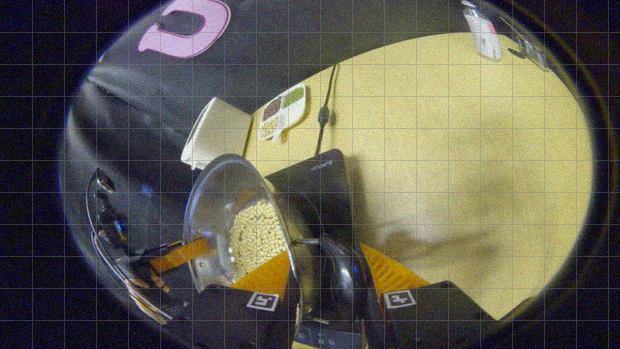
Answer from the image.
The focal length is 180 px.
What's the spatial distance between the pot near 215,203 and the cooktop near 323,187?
Approximately 7.6 in

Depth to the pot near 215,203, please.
Approximately 10.7 in

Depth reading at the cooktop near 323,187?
Approximately 8.4 in

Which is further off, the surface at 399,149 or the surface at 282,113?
The surface at 282,113

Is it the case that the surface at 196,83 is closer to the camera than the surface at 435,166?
No

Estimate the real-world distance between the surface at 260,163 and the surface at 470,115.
Approximately 17.6 in

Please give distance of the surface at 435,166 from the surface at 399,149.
Approximately 2.3 in

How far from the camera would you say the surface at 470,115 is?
Approximately 6.2 in

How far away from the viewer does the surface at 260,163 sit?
Approximately 17.1 in

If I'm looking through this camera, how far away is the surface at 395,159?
Approximately 8.7 in

